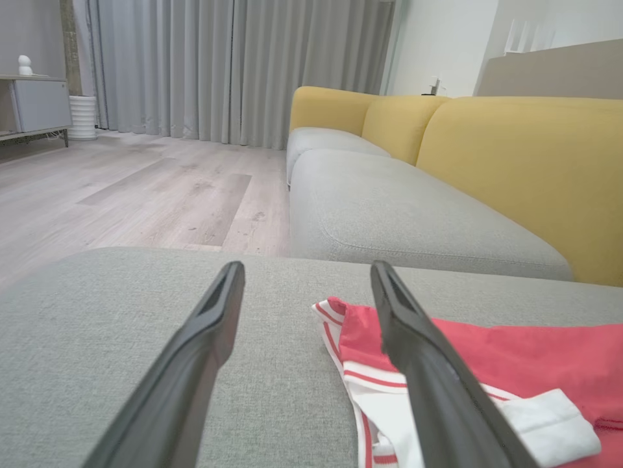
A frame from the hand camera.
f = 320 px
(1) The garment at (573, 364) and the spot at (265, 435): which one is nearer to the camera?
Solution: Measured from the camera, the closer of the garment at (573, 364) and the spot at (265, 435) is the spot at (265, 435).
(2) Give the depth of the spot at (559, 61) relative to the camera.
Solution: Along the camera's viewing axis, the spot at (559, 61) is 1.193 meters out.
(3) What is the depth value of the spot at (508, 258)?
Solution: The spot at (508, 258) appears at a camera distance of 0.623 meters.
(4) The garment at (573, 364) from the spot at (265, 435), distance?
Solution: The distance of the garment at (573, 364) from the spot at (265, 435) is about 0.249 meters.
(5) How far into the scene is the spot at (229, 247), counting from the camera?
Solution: The range from the camera to the spot at (229, 247) is 1.241 meters.
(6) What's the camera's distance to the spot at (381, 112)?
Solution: From where the picture was taken, the spot at (381, 112) is about 2.267 meters away.
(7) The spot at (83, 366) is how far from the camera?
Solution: From the viewpoint of this photo, the spot at (83, 366) is 0.215 meters away.
